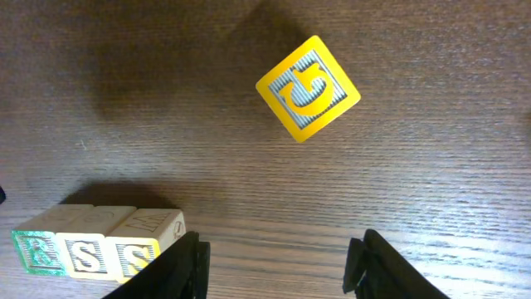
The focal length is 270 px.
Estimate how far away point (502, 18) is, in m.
0.115
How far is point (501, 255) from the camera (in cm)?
14.5
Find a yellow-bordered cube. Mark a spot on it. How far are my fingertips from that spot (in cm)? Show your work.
Where the fingertips would meet: pixel (262, 247), depth: about 9.5 cm
Yellow-bordered cube: pixel (307, 90), depth: about 10.5 cm
Forward = object depth - fingertip depth = 10.5 - 9.5 = 1.0 cm
Right of the fingertips: about 1.7 cm
Down from the fingertips: about -5.8 cm
Distance = sqrt(forward^2 + right^2 + down^2) = sqrt(1.0^2 + 1.7^2 + (-5.8)^2) = 6.1 cm
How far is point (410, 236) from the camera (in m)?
0.149
